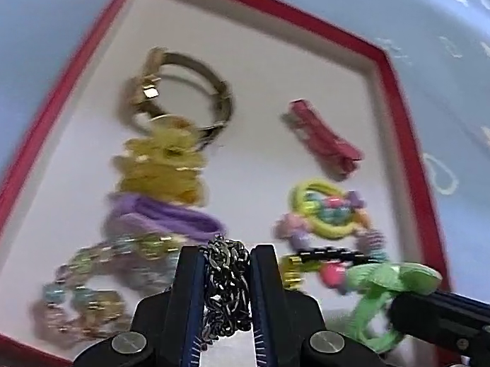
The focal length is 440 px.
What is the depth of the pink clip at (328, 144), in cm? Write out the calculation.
Actual span ≈ 5.9 cm
Edges: (288, 107), (354, 169)
Span in pixels = √((354 - 288)² + (169 - 107)²) = 91 px
Distance from the camera = focal length · actual span / span in pixels = 440 · 5.9 / 91 = 28.5 cm
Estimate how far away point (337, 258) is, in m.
0.21
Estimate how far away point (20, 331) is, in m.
0.14
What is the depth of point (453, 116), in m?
0.38
